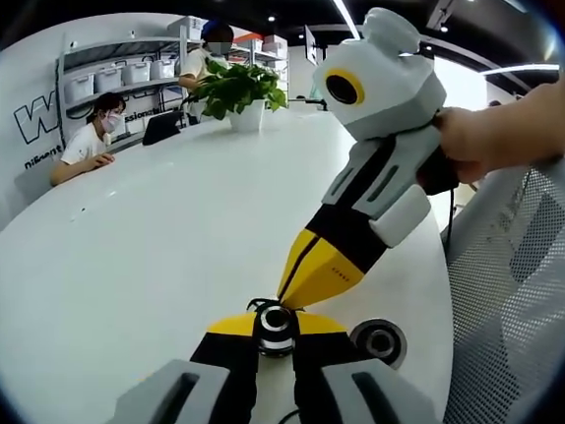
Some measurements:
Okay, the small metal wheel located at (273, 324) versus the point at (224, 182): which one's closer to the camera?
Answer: Going with the small metal wheel located at (273, 324).
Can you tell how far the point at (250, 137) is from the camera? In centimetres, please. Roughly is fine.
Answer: The camera is 67 centimetres from the point at (250, 137).
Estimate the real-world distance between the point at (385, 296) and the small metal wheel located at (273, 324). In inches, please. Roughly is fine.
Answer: Around 4 inches, point to point.
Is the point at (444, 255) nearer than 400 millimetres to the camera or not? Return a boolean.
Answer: True
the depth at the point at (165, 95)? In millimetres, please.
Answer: I'd estimate 2245 millimetres.
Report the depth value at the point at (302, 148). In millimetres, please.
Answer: Roughly 533 millimetres from the viewpoint.
